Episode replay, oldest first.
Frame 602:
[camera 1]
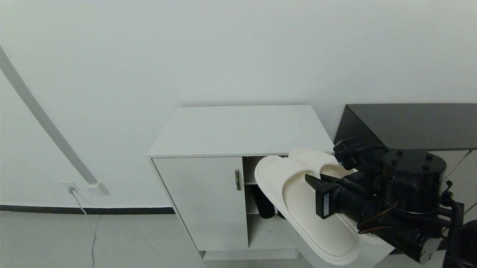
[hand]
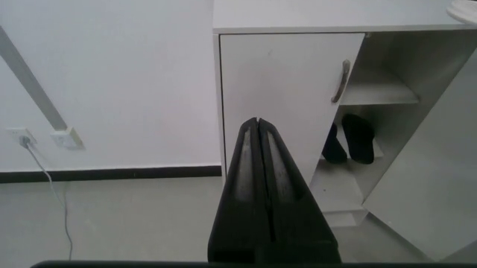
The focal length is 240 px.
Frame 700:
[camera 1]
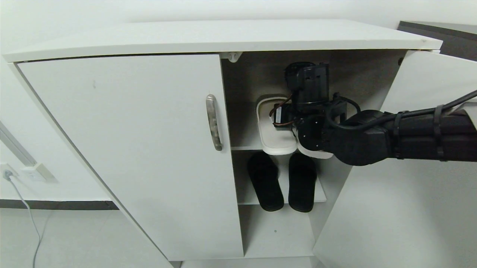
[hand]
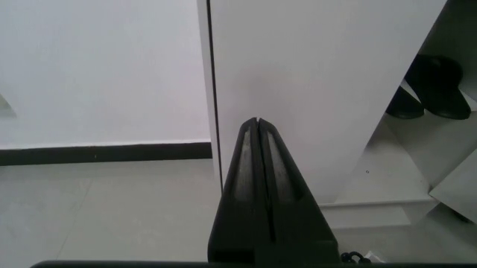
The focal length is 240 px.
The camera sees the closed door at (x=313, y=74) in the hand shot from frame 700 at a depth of 29.8 cm.
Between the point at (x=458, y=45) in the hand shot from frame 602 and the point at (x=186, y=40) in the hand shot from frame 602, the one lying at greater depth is the point at (x=186, y=40) in the hand shot from frame 602.
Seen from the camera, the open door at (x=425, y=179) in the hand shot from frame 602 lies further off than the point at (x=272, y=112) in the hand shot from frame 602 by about 14.5 cm.
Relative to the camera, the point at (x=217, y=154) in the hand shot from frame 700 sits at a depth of 37.6 cm.
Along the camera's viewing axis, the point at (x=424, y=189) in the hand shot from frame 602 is 68.1 cm out.
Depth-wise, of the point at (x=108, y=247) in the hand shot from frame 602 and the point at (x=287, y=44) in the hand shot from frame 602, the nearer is the point at (x=287, y=44) in the hand shot from frame 602.
